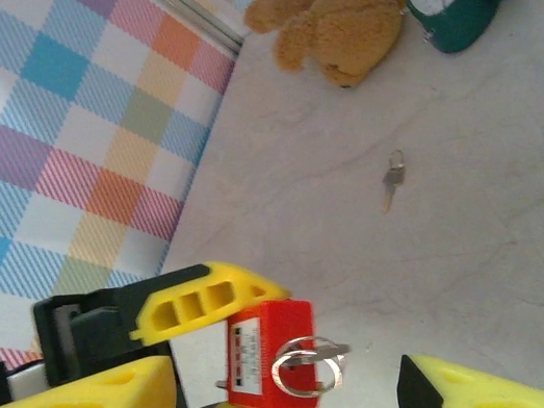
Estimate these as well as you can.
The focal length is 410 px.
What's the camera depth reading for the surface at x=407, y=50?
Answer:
around 49.9 cm
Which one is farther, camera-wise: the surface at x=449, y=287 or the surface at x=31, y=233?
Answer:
the surface at x=31, y=233
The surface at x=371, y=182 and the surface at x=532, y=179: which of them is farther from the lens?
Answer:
the surface at x=371, y=182
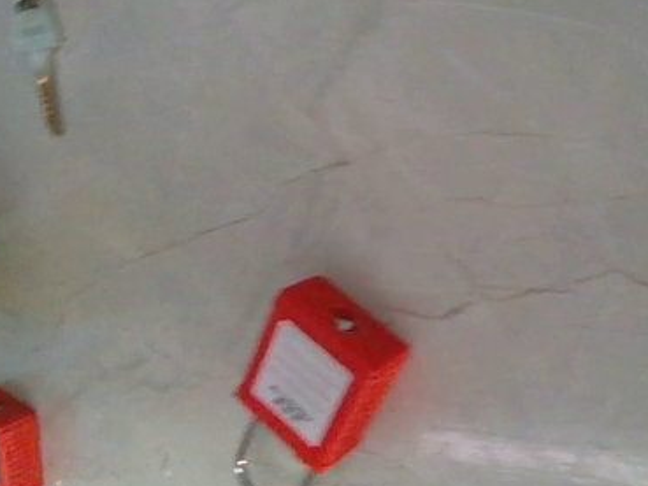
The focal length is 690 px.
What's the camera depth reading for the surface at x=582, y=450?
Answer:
around 17.3 cm
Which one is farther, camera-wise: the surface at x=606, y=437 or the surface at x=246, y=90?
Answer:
the surface at x=246, y=90
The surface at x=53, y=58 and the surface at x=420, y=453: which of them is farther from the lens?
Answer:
the surface at x=53, y=58
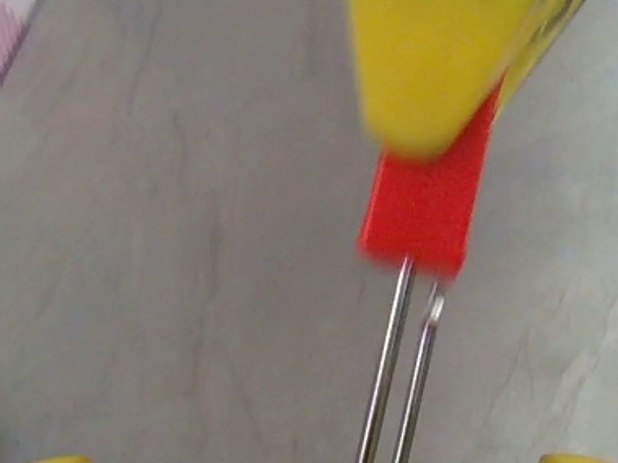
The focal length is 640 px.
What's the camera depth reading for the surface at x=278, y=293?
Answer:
around 41.2 cm
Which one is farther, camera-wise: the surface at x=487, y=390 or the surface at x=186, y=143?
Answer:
the surface at x=186, y=143
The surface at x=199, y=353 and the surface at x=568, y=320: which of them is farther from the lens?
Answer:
the surface at x=199, y=353
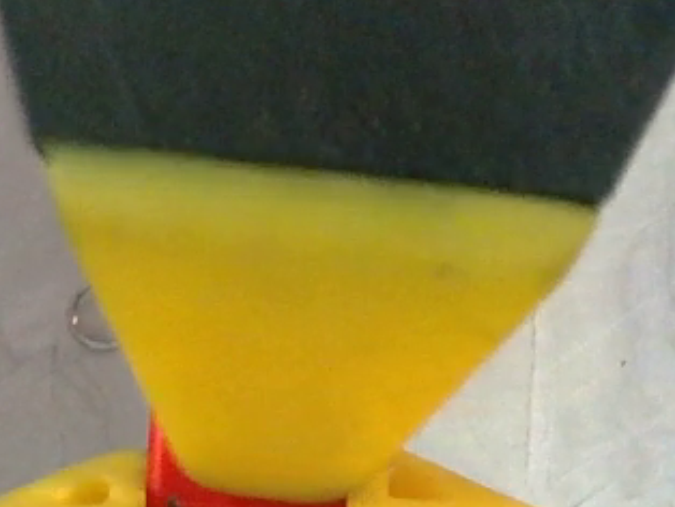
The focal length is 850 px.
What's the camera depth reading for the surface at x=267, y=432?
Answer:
around 6.9 cm
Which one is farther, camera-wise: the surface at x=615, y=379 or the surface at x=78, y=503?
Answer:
the surface at x=615, y=379
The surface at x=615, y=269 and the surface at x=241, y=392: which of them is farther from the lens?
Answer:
the surface at x=615, y=269
